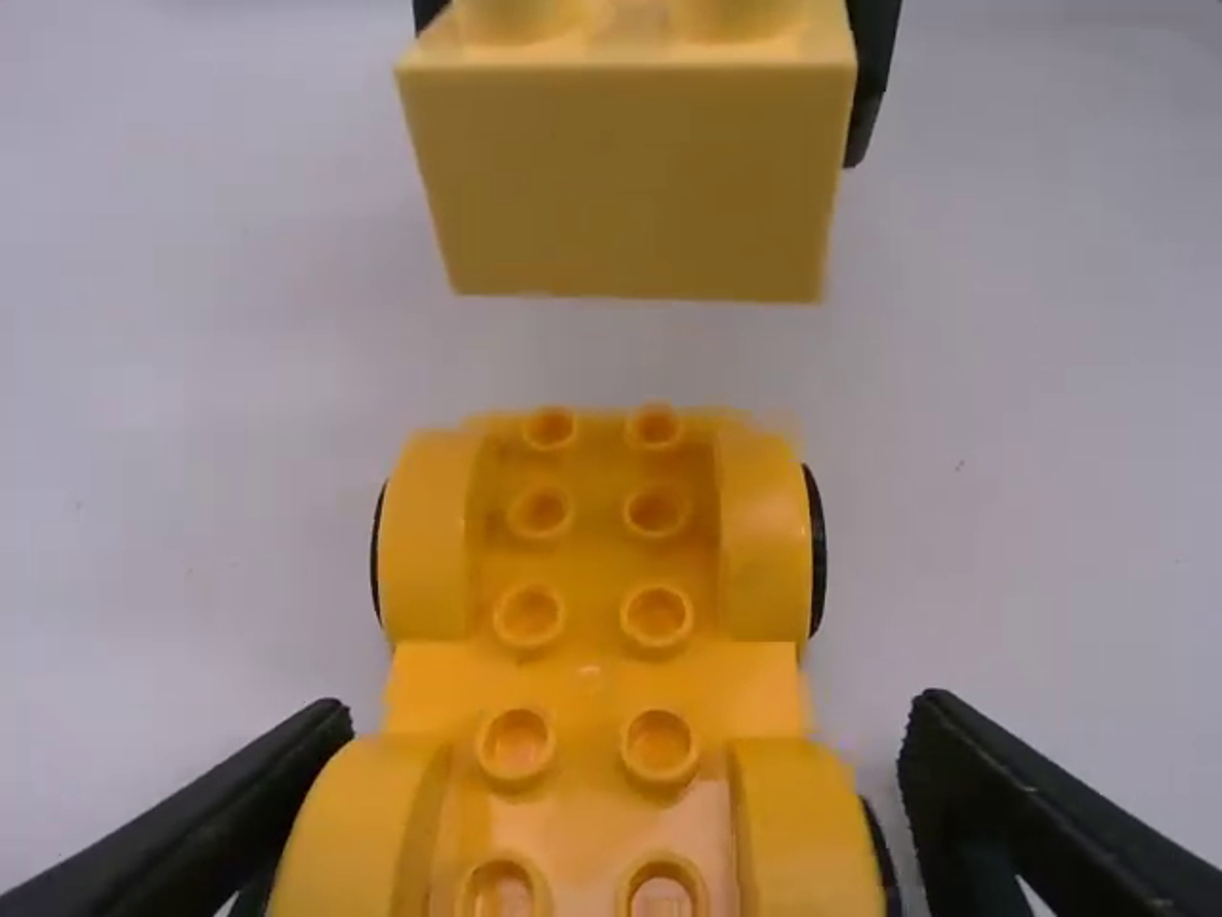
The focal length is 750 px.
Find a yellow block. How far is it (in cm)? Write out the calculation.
Pixel: (617, 148)
Edges: (415, 150), (842, 150)
Apparent size = 842 - 415 = 427 px
True size ≈ 3.5 cm
Distance from the camera = focal length × true size / apparent size = 750 × 3.5 / 427 = 6.1 cm
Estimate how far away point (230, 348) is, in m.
0.168
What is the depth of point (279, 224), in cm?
20.3
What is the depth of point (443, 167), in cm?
6.2
